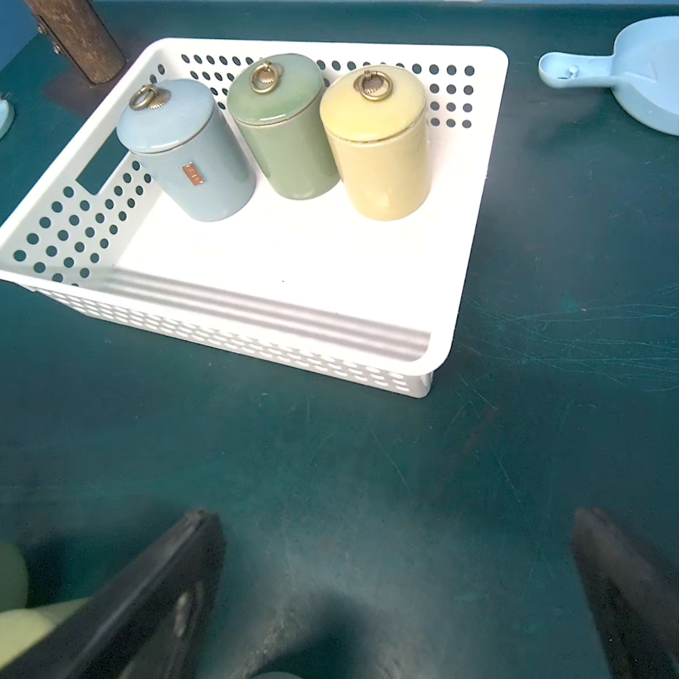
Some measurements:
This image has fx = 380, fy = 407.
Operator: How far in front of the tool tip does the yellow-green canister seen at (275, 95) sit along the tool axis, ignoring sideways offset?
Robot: approx. 11.0 inches
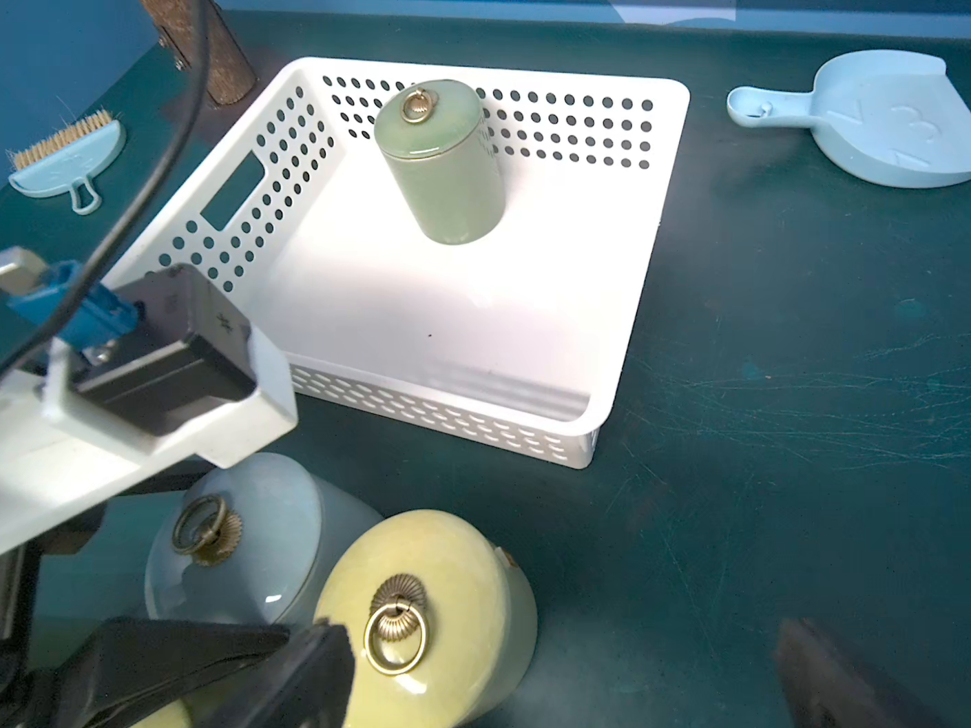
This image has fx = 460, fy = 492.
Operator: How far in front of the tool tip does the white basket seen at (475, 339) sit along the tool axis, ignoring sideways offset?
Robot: approx. 10.6 inches
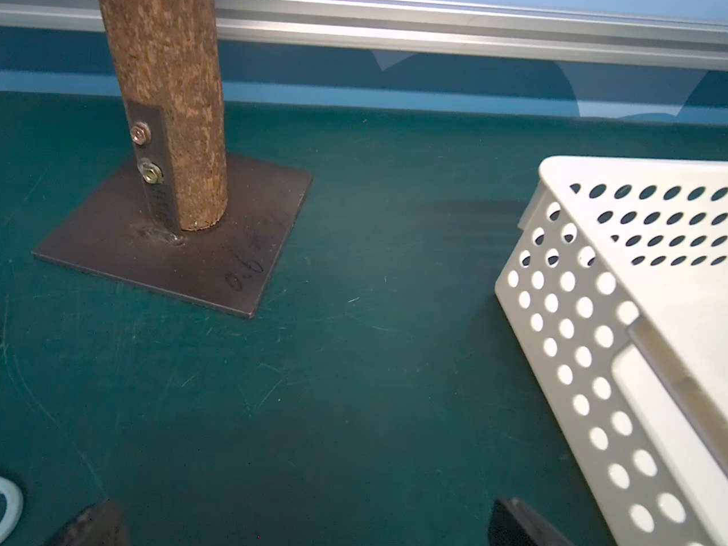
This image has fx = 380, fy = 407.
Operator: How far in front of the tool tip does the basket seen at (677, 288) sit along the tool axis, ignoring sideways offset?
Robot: approx. 6.3 inches
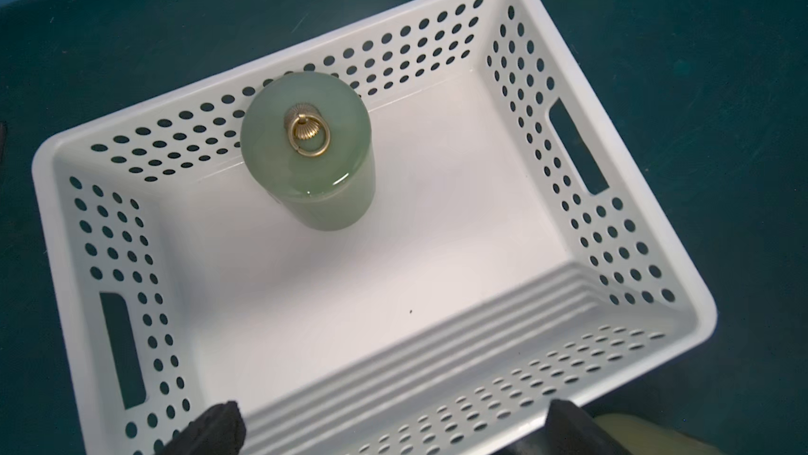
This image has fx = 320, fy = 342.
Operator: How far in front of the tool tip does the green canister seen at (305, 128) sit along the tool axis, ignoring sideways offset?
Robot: approx. 4.7 inches
